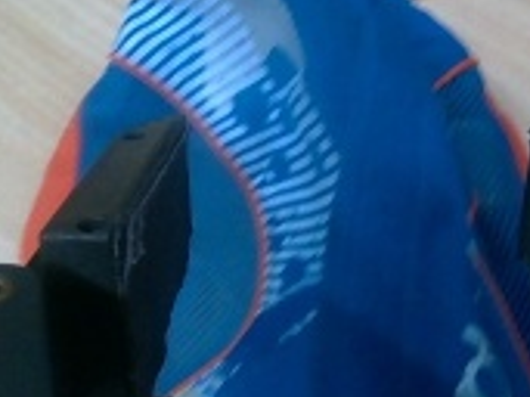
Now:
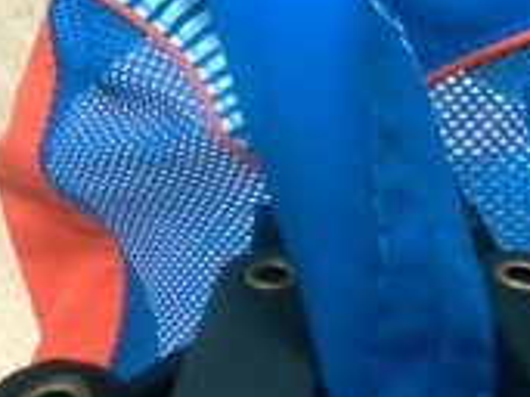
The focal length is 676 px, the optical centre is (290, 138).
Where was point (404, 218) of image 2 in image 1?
moved
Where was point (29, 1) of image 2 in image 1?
out of view
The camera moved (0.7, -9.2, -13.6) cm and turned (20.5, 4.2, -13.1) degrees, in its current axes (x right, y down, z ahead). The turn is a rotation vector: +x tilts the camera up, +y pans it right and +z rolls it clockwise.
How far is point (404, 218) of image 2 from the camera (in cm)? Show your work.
In image 1: it moved, so can't triangulate
Depth ≈ 6.9 cm
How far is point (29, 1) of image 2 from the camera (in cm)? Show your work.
In image 1: out of view, so can't triangulate
Depth ≈ 61.0 cm
